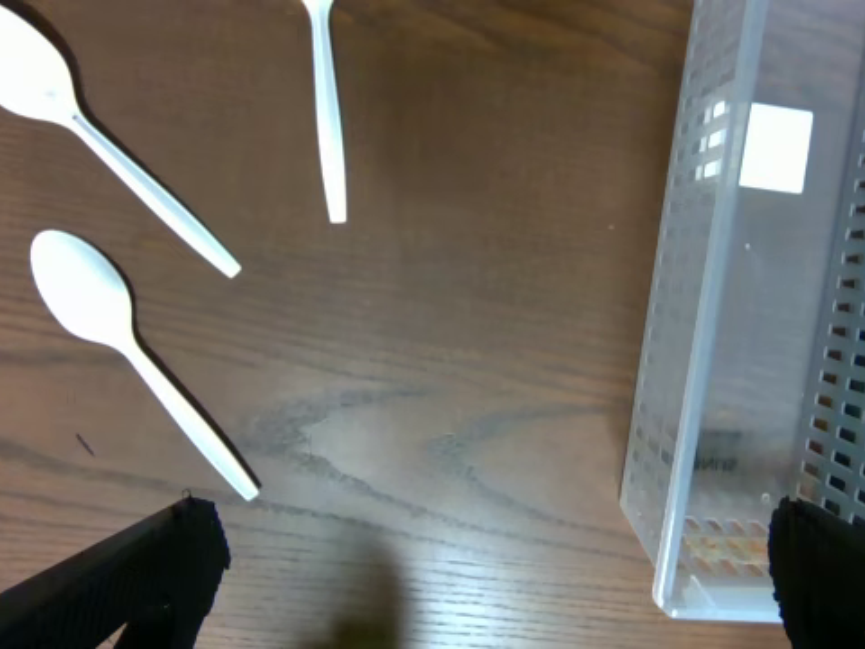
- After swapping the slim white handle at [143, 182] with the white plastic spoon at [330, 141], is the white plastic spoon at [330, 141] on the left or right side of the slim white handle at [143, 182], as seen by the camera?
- left
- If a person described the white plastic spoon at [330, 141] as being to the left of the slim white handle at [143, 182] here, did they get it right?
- no
